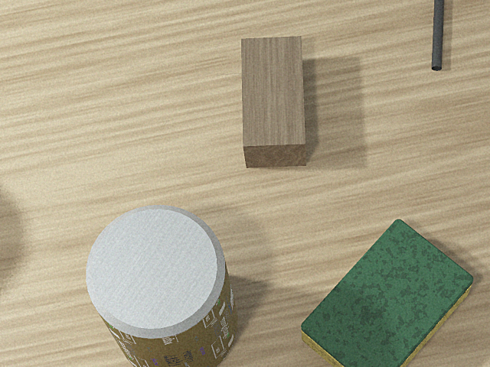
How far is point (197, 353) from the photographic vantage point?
2.192 feet

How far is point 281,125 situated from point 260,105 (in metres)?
0.018

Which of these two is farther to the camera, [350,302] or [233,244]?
[233,244]

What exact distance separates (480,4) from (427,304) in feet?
0.733

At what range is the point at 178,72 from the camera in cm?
79.7

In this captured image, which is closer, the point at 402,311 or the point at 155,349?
the point at 155,349

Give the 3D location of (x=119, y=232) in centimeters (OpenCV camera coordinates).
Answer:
(-6.7, 2.6, 63.9)

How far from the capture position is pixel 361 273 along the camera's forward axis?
2.317ft

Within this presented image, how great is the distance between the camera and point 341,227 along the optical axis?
0.749 metres

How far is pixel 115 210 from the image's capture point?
2.502 feet

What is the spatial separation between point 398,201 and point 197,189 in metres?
0.127

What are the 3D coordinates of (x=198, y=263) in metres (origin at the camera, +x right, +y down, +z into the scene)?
(-0.024, 0.042, 0.630)

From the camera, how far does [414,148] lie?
0.767 m

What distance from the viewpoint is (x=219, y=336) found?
2.215 ft

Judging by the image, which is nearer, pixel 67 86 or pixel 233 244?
pixel 233 244

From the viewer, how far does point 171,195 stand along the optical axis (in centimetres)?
76.4

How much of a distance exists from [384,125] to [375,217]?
0.210 feet
